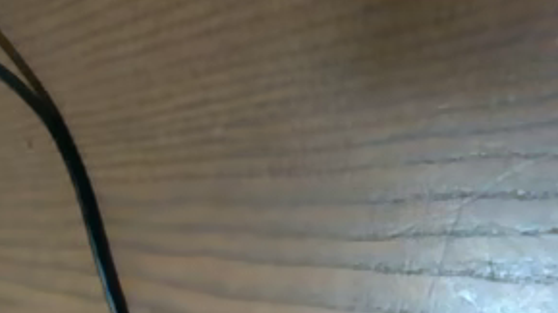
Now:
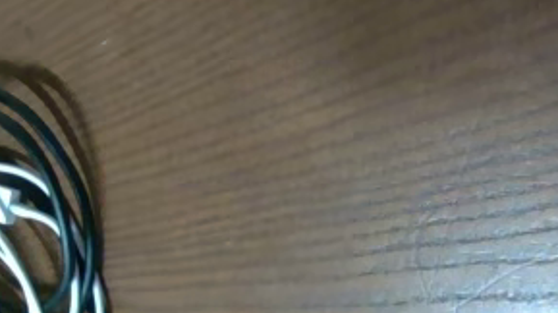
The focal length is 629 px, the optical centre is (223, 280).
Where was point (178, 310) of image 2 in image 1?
[159, 204]
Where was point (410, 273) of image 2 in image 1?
[413, 167]
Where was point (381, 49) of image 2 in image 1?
out of view
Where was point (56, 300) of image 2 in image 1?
moved
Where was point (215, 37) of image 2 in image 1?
out of view
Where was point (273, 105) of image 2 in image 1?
out of view
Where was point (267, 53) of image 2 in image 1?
out of view
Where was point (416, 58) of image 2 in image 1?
out of view
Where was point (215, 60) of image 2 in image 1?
out of view
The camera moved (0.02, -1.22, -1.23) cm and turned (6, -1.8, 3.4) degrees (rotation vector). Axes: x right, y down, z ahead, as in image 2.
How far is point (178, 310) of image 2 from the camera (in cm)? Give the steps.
Same point in image 1: (159, 204)
Lens distortion: small
Without the rotation = (159, 204) rotated by (-6, 1.8, -3.4) degrees = (177, 274)
Disparity in y = 274 - 310 = -36 px
Pixels from centre = 274 - 280 = -6 px
Depth = (focal length * move down - pixels from centre * move ahead) / disparity = (629 * (-1.22) - (-6) * (-1.23)) / (-36) = (-767.38 - 7.38) / (-36) = -774.76 / (-36) = 21.5 cm
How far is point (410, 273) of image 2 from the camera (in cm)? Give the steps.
Same point in image 1: (413, 167)
Lens distortion: small
Without the rotation = (413, 167) rotated by (-6, 1.8, -3.4) degrees = (427, 222)
Disparity in y = 222 - 273 = -51 px
Pixels from centre = 222 - 280 = -58 px
Depth = (focal length * move down - pixels from centre * move ahead) / disparity = (629 * (-1.22) - (-58) * (-1.23)) / (-51) = (-767.38 - 71.34) / (-51) = -838.72 / (-51) = 16.4 cm
